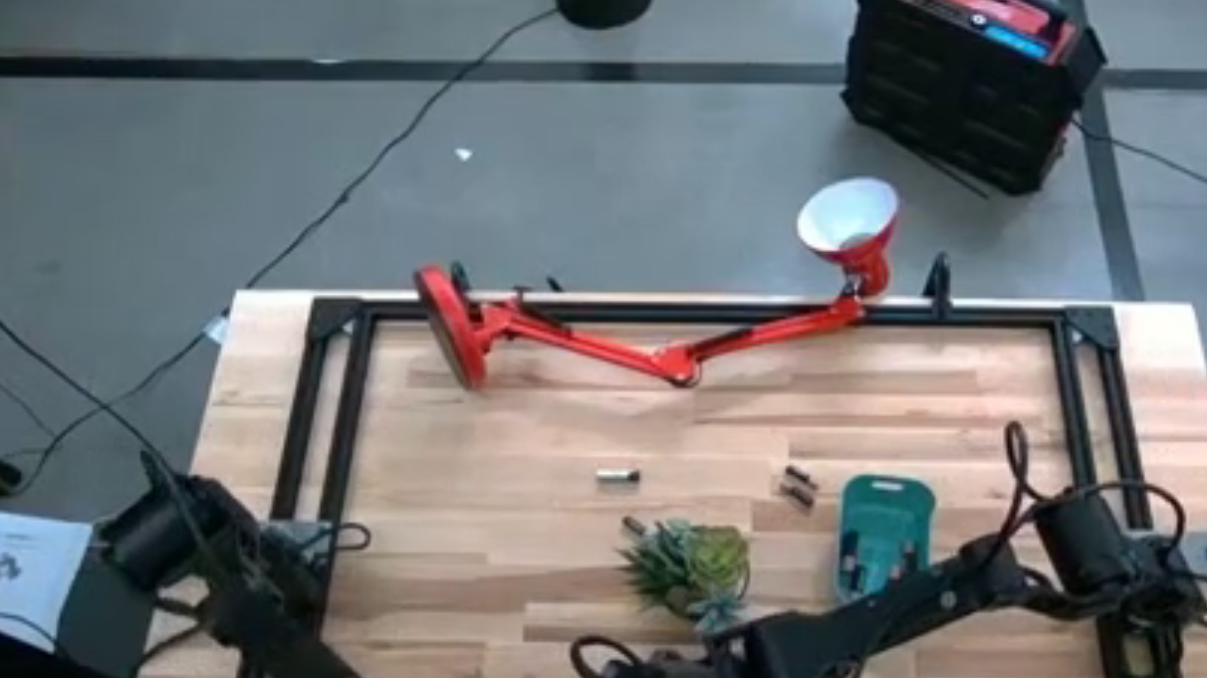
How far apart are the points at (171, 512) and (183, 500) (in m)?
0.011
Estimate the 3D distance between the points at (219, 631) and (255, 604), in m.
0.028
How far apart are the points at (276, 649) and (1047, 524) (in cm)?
56.8
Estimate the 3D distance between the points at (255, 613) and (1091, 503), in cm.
60.4
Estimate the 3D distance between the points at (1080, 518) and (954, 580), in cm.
10.7
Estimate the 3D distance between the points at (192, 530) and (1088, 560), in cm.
64.3
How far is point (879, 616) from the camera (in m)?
0.722
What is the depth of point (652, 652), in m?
0.919
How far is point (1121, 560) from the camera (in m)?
0.693
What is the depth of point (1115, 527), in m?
0.708
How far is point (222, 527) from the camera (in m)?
0.682
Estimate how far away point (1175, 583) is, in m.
0.871
